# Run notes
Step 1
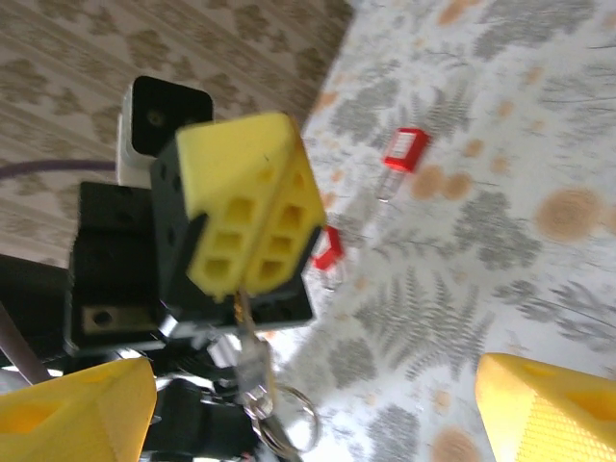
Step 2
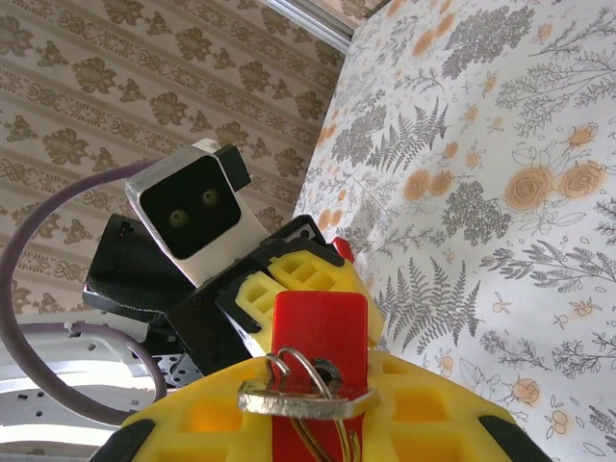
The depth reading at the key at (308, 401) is 6 cm.
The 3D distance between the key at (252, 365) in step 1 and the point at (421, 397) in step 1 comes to 23 cm.
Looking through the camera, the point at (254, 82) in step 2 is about 81 cm away.
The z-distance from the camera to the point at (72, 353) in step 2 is 29 cm.
